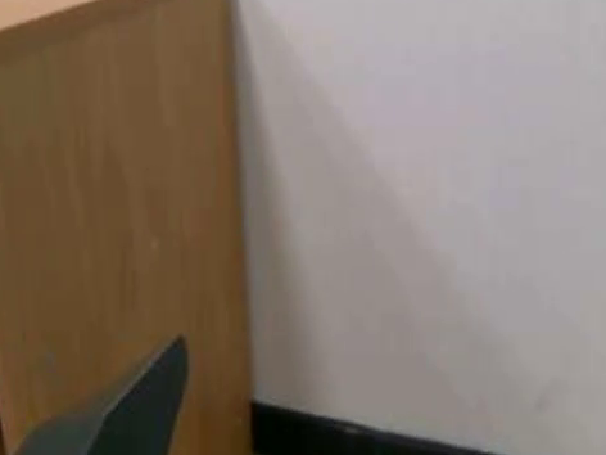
the spot at pixel x=458, y=240 or the spot at pixel x=552, y=8 farther away	the spot at pixel x=458, y=240
the spot at pixel x=265, y=181 or the spot at pixel x=1, y=169 farther away	the spot at pixel x=265, y=181
the spot at pixel x=479, y=152 or the spot at pixel x=96, y=90 farther away	the spot at pixel x=479, y=152
the spot at pixel x=239, y=40 range from camera	62.5 cm
